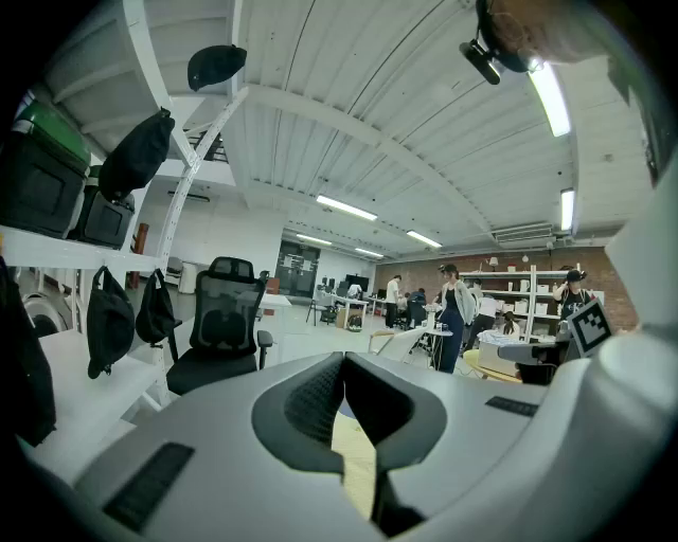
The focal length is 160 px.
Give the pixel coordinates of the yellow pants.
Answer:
[356, 457]

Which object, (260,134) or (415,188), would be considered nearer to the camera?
(260,134)

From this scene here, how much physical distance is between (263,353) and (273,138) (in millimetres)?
2619

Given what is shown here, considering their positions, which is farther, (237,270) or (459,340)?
(459,340)

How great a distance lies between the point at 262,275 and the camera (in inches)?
119.17

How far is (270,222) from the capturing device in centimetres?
395.6

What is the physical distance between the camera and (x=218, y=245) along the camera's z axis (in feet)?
10.823

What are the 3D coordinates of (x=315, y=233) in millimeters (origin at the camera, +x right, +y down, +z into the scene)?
(-802, -1244, 4785)

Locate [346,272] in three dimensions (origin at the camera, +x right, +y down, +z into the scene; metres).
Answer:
(0.182, -0.038, 5.109)

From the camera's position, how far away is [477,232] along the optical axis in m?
3.142

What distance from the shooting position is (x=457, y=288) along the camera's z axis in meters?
1.795

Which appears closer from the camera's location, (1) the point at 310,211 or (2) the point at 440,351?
(2) the point at 440,351

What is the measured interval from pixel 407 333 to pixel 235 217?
443.4 centimetres

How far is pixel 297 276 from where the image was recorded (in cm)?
479.9

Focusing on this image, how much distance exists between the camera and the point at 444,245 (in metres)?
4.327

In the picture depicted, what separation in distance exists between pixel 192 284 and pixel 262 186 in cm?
280.6

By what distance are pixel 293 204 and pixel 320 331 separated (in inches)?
120.82

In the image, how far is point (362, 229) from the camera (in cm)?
445.6
